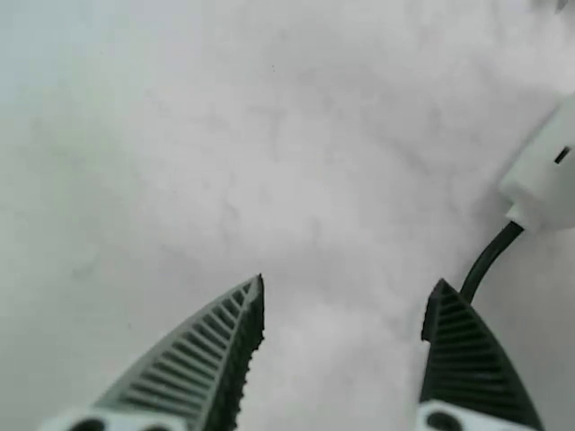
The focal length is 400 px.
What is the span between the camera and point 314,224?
0.17 meters

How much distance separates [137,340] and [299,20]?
0.510ft

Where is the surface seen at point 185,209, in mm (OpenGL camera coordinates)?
(-45, 3, -178)

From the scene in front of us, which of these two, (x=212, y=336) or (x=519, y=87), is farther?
(x=519, y=87)

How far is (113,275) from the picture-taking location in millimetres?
181

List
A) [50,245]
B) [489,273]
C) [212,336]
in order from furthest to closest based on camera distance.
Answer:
[50,245], [489,273], [212,336]

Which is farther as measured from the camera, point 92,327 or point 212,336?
point 92,327

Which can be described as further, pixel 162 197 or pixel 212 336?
pixel 162 197

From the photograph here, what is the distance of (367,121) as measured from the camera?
16.7cm

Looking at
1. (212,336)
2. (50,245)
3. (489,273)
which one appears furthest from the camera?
(50,245)

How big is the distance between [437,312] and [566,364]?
83 millimetres

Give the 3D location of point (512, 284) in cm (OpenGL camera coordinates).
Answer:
(8.5, -2.6, -15.6)

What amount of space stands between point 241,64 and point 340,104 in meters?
0.05

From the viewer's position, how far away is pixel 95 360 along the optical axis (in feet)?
0.59

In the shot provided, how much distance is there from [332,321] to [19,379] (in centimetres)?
14.7

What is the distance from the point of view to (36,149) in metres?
0.19

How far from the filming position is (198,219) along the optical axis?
0.579 feet

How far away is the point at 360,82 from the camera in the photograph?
0.17 metres

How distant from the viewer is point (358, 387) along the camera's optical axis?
163 mm

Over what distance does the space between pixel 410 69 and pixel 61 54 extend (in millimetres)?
159

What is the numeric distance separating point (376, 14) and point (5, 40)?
177mm

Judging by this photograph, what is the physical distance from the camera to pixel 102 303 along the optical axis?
18.2 cm

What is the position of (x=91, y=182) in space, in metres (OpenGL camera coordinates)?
(-0.090, 0.016, -0.186)
